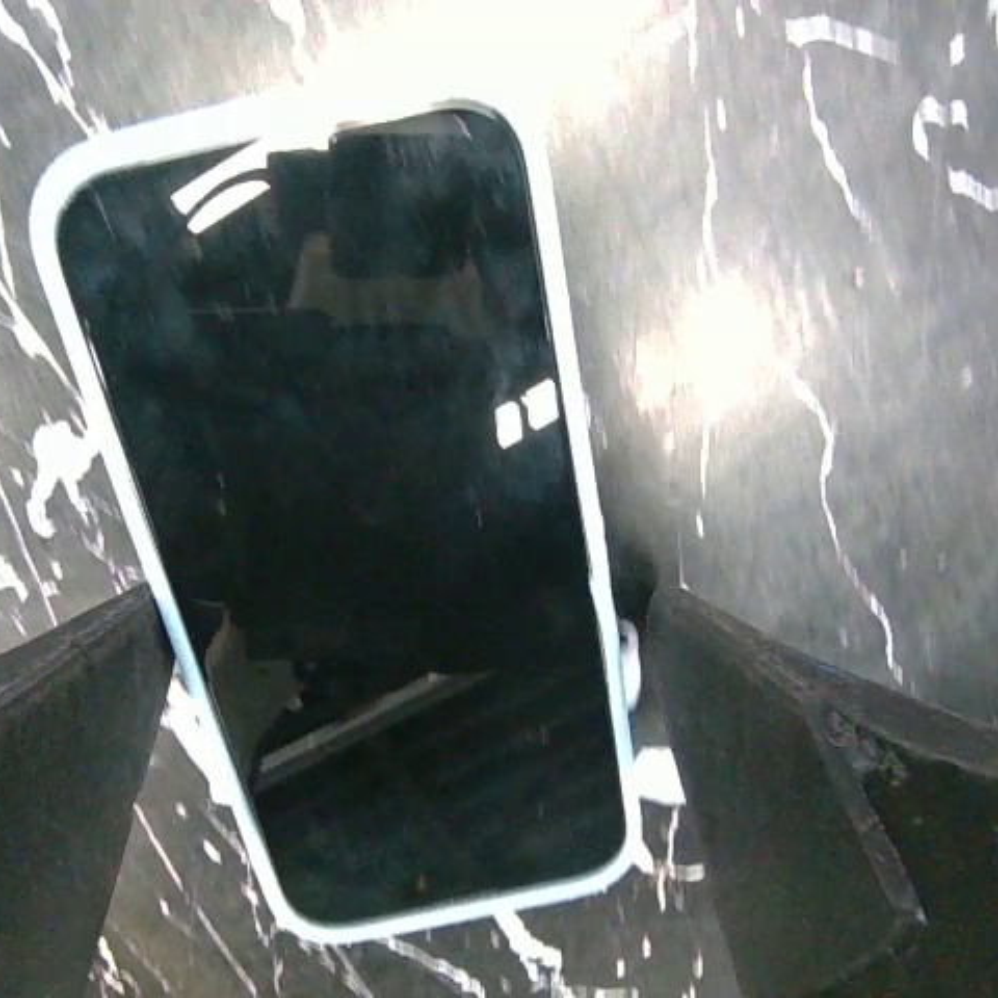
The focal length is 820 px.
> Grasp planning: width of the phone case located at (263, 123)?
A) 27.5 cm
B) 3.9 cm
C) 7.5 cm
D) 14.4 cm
C)
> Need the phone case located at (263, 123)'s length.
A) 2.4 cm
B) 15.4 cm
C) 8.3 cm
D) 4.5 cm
B)
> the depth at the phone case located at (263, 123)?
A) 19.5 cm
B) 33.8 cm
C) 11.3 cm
C)
